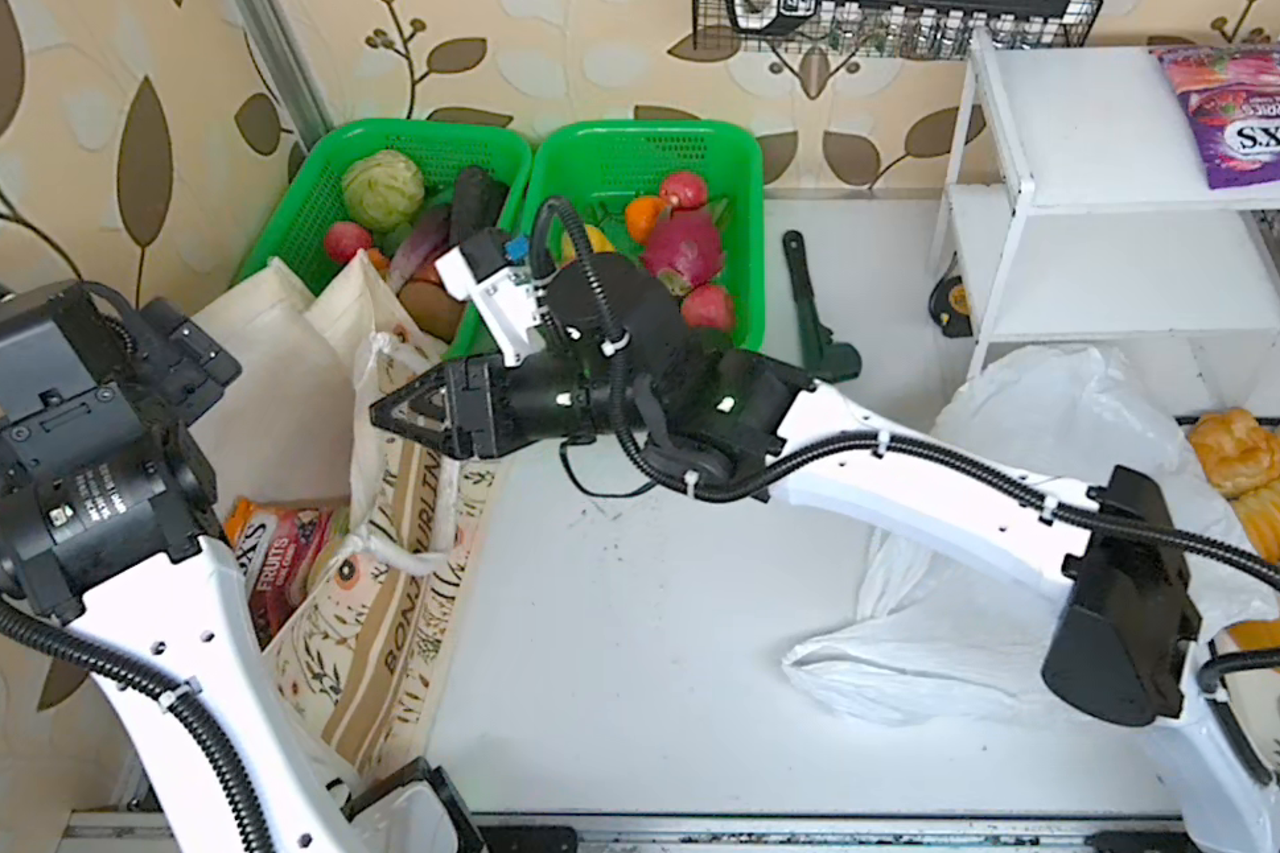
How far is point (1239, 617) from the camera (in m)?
0.822
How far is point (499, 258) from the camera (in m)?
0.640
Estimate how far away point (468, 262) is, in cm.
64.1
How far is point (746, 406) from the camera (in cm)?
57.4
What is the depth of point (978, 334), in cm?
89.5
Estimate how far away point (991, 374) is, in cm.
93.7
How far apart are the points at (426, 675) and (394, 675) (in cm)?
10.0
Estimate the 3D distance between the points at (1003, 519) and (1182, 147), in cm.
44.0
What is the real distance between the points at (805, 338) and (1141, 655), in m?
0.612
